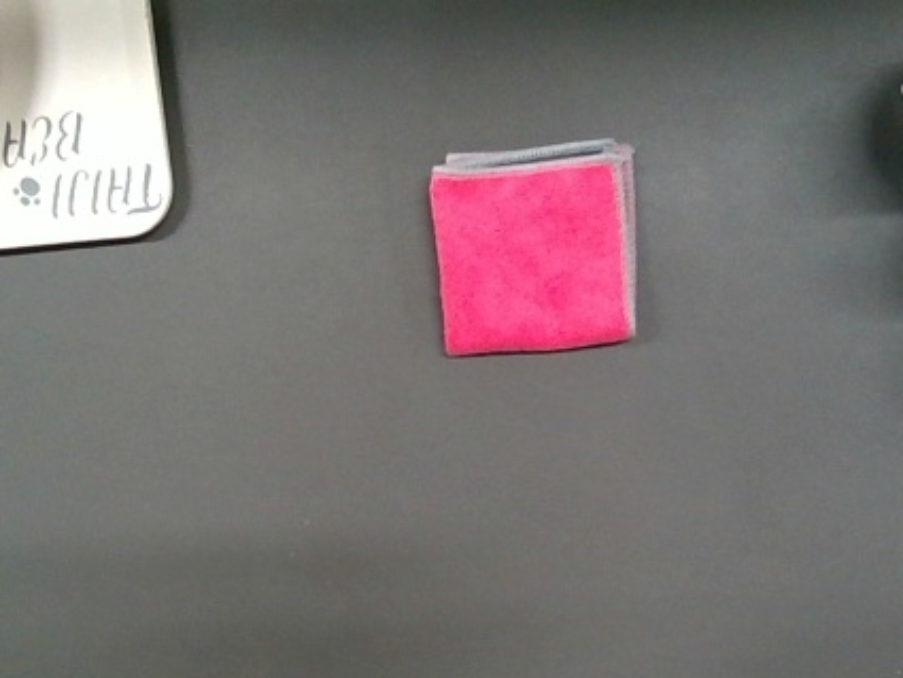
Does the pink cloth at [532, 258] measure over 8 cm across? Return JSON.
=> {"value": true}
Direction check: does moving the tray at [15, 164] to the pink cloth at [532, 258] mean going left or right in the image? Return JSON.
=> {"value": "right"}
